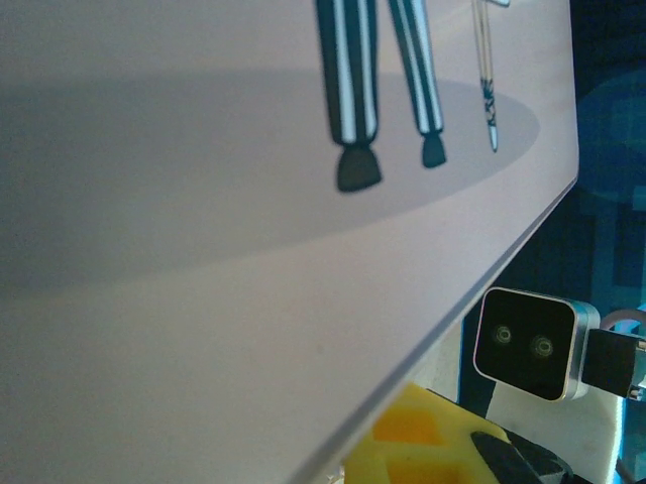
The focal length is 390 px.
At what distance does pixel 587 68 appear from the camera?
56.7 cm

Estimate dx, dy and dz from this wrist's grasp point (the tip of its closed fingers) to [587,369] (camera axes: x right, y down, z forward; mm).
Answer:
(106, 18, 64)

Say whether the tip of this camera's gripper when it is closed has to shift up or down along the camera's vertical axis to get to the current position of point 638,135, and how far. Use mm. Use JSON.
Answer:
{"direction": "up", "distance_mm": 181}

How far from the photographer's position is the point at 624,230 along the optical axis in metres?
0.549

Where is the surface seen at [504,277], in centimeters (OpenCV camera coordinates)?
(29.2, 5.9, 63.0)

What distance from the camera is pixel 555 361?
160 mm

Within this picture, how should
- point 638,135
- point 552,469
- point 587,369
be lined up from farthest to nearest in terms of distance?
point 638,135 → point 587,369 → point 552,469

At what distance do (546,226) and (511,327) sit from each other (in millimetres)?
499

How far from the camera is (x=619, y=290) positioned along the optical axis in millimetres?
552

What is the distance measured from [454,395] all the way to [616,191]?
378 millimetres

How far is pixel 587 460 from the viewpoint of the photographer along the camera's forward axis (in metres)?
0.154

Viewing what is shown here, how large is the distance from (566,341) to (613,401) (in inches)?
1.14

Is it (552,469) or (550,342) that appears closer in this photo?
(552,469)

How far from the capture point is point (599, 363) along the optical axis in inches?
6.07

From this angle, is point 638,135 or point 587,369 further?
point 638,135

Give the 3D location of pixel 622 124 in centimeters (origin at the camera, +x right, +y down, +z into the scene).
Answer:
(42.2, -16.5, 54.8)

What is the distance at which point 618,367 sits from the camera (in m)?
0.149

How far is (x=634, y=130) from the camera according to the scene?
0.541 m

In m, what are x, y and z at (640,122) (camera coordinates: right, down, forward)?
(0.439, -0.165, 0.538)

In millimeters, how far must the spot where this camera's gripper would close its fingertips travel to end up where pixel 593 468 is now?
133

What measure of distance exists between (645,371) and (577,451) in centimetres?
4.1

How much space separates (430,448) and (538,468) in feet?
0.338

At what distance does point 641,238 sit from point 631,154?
11.8 cm

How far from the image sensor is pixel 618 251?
552 millimetres

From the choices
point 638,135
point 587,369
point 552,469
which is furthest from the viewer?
point 638,135
